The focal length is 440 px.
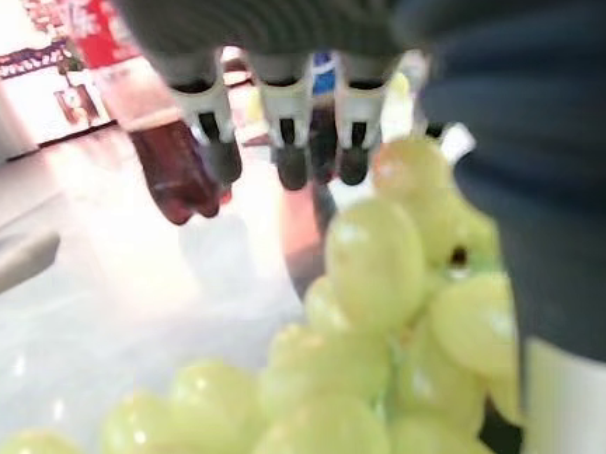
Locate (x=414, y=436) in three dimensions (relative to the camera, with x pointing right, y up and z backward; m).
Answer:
(0.029, -0.054, -0.106)

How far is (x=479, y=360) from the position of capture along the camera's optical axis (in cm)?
10.7

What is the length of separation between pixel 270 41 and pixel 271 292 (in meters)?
0.20

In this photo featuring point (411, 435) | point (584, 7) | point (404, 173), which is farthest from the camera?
point (404, 173)

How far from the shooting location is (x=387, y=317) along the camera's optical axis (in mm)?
118

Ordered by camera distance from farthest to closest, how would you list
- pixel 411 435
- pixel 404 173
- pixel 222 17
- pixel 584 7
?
pixel 404 173, pixel 411 435, pixel 222 17, pixel 584 7

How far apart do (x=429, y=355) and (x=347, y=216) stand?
0.05 m

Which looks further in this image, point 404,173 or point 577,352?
point 404,173

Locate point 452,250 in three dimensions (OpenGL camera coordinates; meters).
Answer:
(0.049, -0.007, -0.140)

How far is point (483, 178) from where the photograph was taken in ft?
0.18

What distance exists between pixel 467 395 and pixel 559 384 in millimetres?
62

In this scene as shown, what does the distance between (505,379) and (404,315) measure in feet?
0.10

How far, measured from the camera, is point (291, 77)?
12.2cm

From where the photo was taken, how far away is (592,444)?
0.06m

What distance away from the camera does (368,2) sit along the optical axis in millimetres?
67

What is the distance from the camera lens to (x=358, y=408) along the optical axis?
10.1 cm

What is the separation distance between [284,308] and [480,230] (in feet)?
0.47

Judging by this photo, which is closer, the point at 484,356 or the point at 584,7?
the point at 584,7

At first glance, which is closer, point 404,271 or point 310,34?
point 310,34

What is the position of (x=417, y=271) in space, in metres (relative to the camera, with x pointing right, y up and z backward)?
(0.033, -0.013, -0.123)

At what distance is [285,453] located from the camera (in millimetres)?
89

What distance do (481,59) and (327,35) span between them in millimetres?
43

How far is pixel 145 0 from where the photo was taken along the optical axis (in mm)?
83
